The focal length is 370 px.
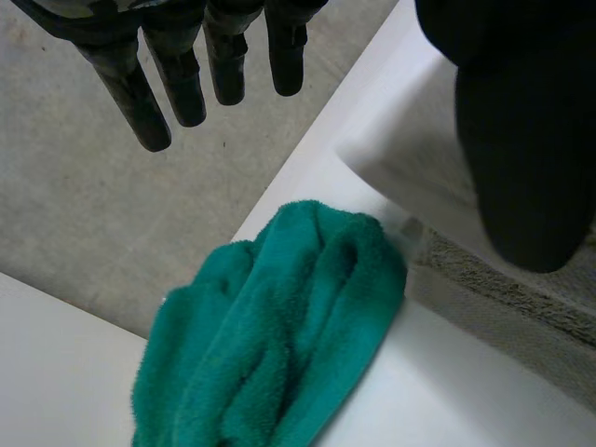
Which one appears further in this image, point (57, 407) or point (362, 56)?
point (362, 56)

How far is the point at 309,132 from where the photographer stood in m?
0.602

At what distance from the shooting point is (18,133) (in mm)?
525

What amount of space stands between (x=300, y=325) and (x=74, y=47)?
1.764 ft

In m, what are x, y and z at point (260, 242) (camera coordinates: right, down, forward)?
(-0.036, 0.015, 0.344)

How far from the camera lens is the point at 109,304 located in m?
0.618

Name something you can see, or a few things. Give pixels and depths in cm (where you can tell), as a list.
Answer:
- green towel [271,345]: 19.8 cm
- grey towel [503,299]

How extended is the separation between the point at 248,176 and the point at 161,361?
0.378 metres

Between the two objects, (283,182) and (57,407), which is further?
(283,182)

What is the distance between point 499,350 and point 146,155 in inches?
22.11

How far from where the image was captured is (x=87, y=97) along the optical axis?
1.751ft

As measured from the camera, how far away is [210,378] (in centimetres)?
19.8

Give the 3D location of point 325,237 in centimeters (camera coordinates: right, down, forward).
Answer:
(2.0, 0.9, 27.8)

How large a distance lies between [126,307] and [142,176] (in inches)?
9.06

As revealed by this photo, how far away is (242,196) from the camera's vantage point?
24.60 inches

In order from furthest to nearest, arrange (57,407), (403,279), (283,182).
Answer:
(283,182)
(57,407)
(403,279)

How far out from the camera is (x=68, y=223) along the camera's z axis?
1.876 ft

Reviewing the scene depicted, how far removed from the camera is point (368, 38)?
60.7cm
